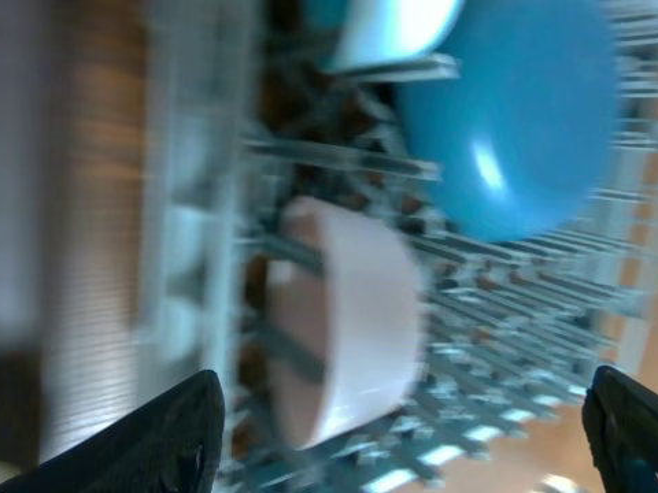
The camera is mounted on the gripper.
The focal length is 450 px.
- what sideways move puts the gripper in line with the light blue bowl seen at (513, 123)? Roughly is fine.
- 7 cm right
- From this vantage point, how far off is the light blue bowl seen at (513, 123)? Roughly is fine.
- 25 cm
- Find how much the light blue bowl seen at (513, 123) is above or below the end effector axis, per the wrist camera. Roughly is fine.
- 3 cm up
